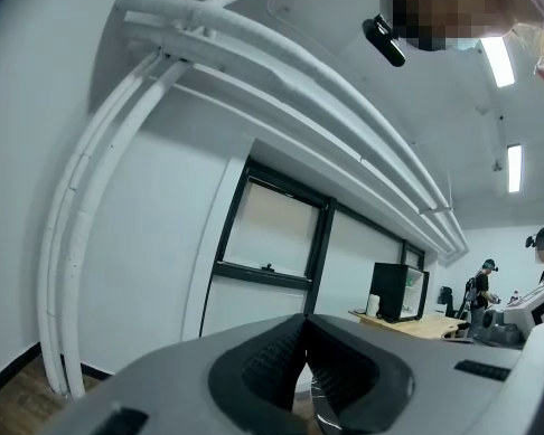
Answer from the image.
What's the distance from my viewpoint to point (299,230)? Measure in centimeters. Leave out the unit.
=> 151.3
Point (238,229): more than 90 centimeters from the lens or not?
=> Yes
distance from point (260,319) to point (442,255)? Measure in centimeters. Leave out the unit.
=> 374.3
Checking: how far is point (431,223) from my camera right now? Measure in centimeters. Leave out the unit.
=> 180.8
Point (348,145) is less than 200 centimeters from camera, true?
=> Yes
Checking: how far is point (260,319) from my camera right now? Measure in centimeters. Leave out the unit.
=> 124.8
